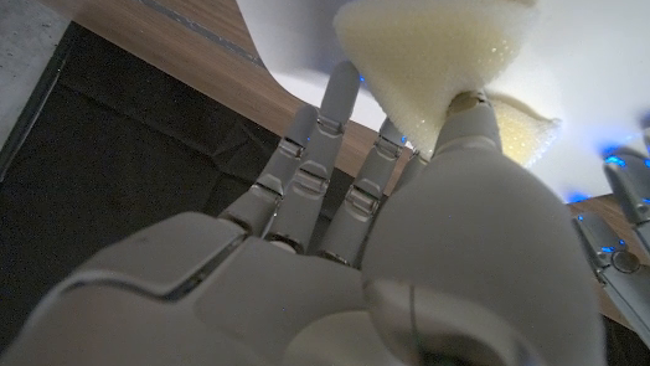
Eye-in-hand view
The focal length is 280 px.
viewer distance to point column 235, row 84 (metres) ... 0.258
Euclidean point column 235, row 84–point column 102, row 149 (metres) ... 0.483
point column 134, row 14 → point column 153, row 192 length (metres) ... 0.396
